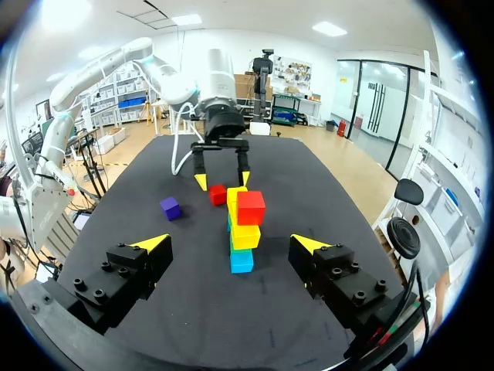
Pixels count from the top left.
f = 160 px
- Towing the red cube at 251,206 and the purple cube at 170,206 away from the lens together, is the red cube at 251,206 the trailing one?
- Yes
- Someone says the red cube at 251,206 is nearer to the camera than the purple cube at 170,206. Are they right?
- Yes
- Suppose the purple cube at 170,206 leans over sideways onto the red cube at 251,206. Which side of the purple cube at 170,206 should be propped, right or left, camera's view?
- Right
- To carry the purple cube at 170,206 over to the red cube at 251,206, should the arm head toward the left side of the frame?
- No
